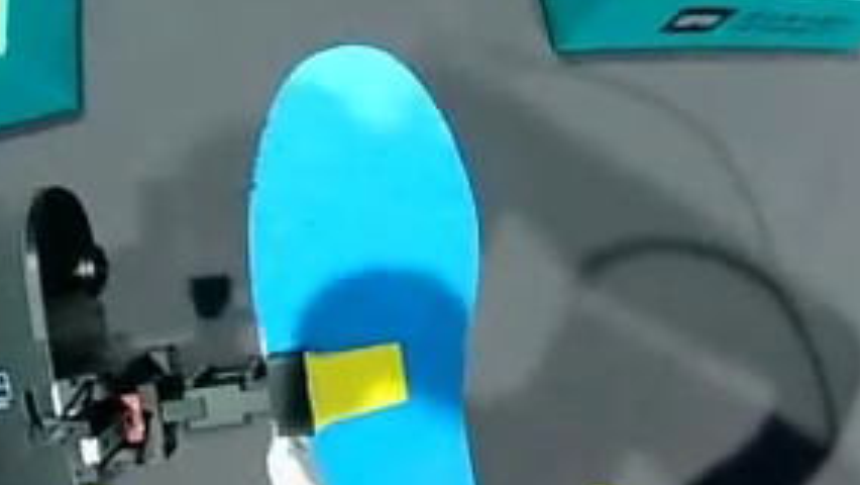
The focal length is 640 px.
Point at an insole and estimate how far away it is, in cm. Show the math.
Position in the image: (370, 331)
Endpoints: (269, 352), (469, 348)
Apparent span = sqrt((469 - 269)^2 + (352 - 348)^2) = 200 px
Real span: about 7.6 cm
Distance = focal length * real span / apparent span = 640 * 7.6 / 200 = 24.3 cm
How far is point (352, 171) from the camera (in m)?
0.239
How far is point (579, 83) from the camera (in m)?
0.503
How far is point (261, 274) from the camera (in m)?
0.229
